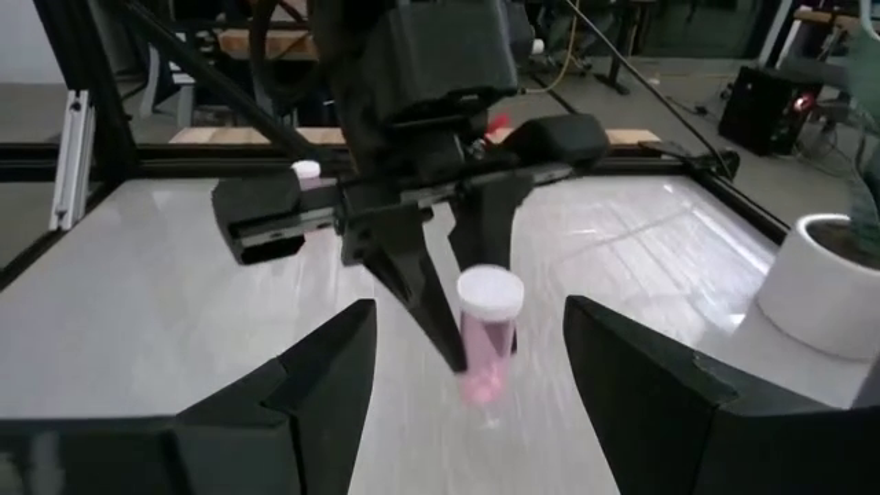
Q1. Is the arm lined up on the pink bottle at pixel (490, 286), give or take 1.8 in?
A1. yes

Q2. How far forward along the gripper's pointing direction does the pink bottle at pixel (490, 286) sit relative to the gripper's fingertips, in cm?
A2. 6.0

